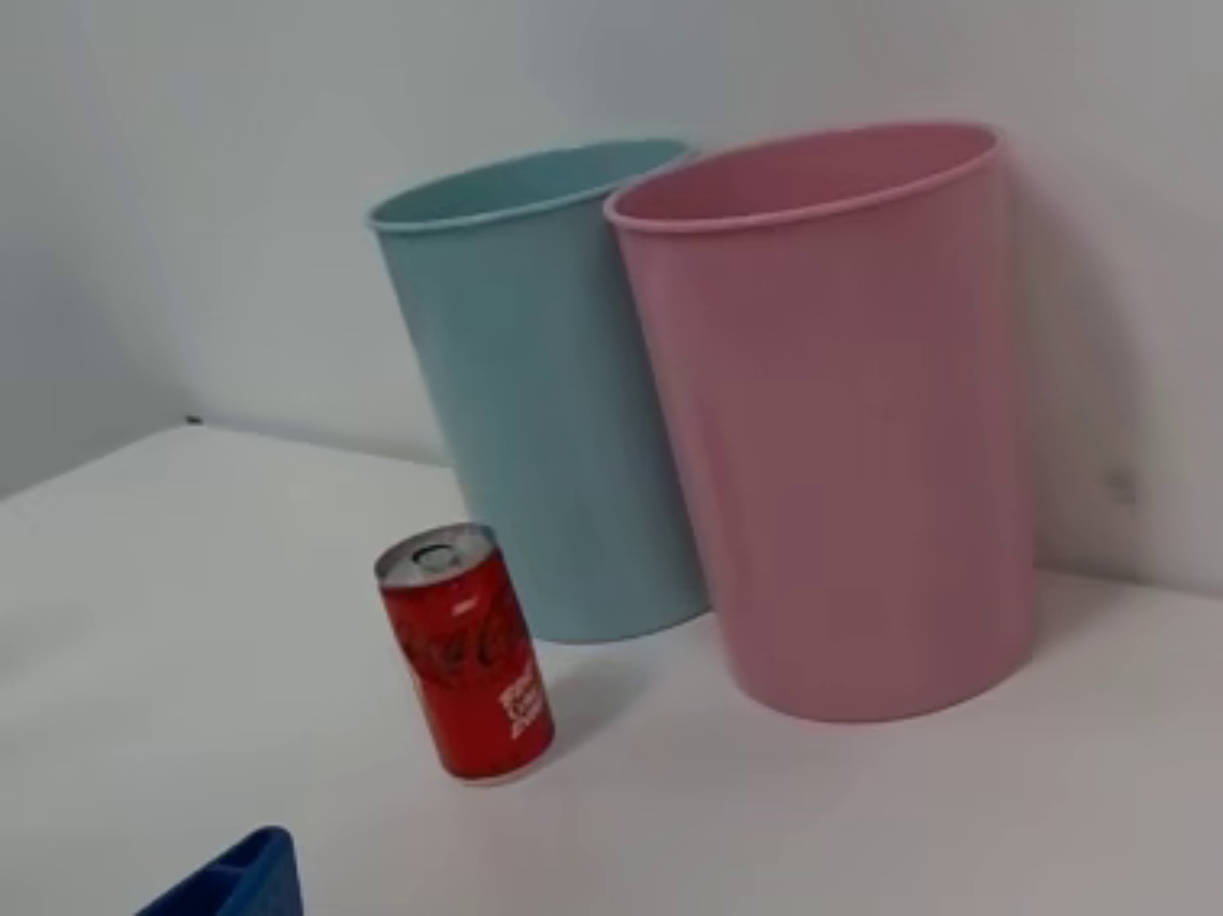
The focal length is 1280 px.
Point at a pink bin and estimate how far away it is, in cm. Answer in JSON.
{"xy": [837, 372], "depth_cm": 46.9}
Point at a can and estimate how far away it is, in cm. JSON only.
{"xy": [459, 624], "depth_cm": 51.5}
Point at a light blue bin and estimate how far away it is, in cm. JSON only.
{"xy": [517, 314], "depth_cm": 56.8}
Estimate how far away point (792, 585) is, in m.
0.520
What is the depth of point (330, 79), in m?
0.798
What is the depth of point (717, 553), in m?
0.546
